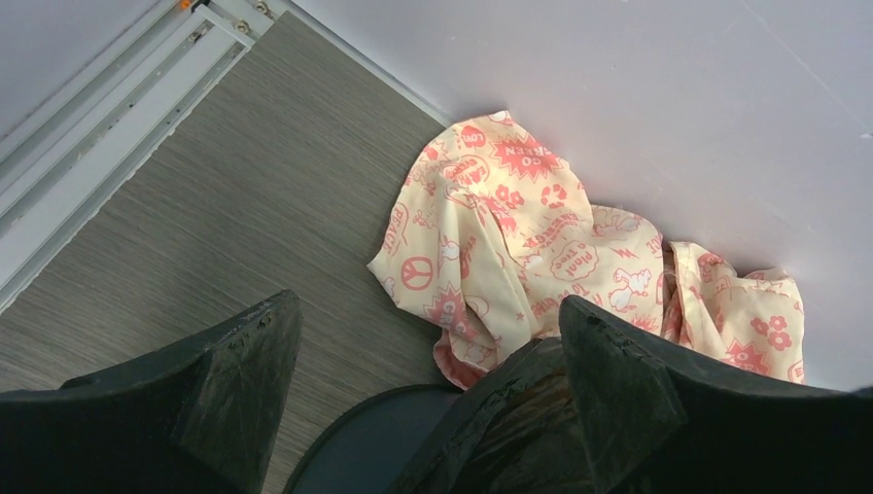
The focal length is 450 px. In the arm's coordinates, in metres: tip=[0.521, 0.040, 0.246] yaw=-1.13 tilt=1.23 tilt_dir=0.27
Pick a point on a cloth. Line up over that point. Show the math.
Cloth: at (501, 242)
Going straight down, the gripper lands at: (308, 356)
Gap right in the image ≈ 0.138 m
Gap up in the image ≈ 0.093 m
Image right, in the arm's axes = (cos(yaw), sin(yaw)) = (cos(-1.13), sin(-1.13)) = (0.427, -0.904)
Image up, in the arm's axes = (-sin(yaw), cos(yaw)) = (0.904, 0.427)
Move = gap right × image right + gap up × image up = 0.138 × (0.427, -0.904) + 0.093 × (0.904, 0.427) = (0.143, -0.085) m
Goal = tip + move = (0.521, 0.040) + (0.143, -0.085) = (0.664, -0.045) m
Length of the move = √(0.143² + (-0.085)²) = 0.166 m
Lined up before moving (within 0.02 m)? 0.166 ≥ 0.02, so no
